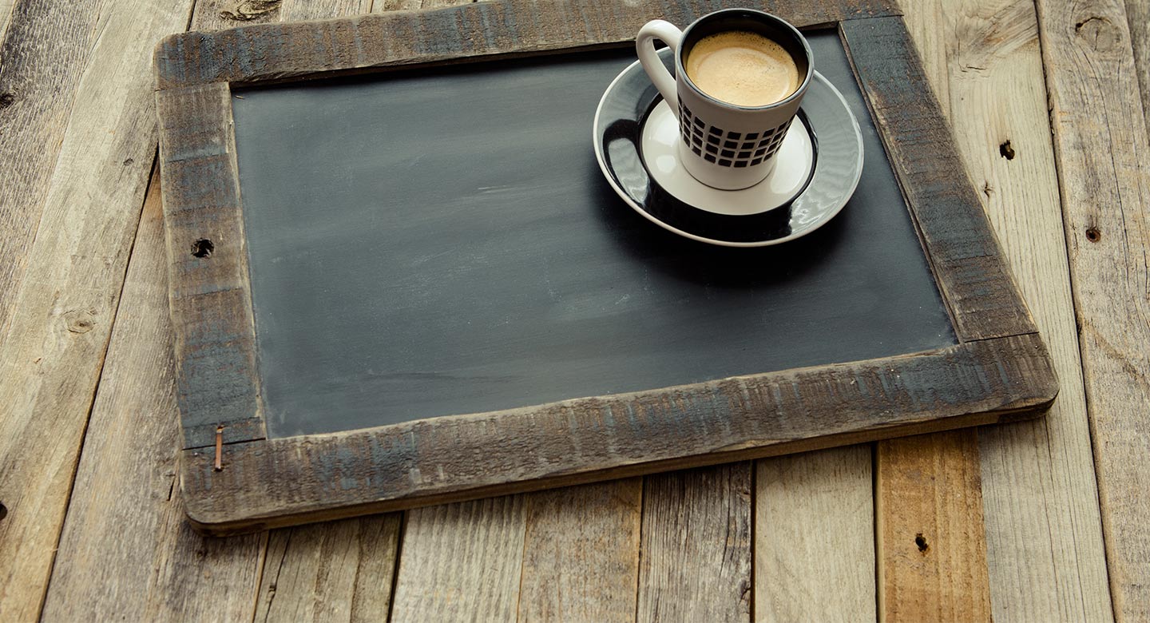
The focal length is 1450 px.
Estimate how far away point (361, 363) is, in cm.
63.1
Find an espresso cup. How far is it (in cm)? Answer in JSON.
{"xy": [727, 92], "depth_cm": 63.5}
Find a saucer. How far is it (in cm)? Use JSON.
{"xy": [727, 212], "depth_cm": 65.7}
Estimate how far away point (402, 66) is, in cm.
70.6
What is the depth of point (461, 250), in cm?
66.0
